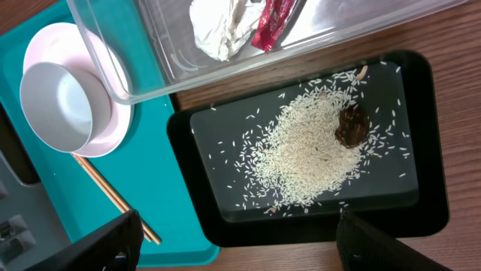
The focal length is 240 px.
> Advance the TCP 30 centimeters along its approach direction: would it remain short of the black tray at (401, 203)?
No.
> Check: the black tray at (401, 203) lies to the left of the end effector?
No.
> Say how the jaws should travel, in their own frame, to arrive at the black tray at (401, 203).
18.8 centimeters right, 11.8 centimeters down, 15.1 centimeters forward.
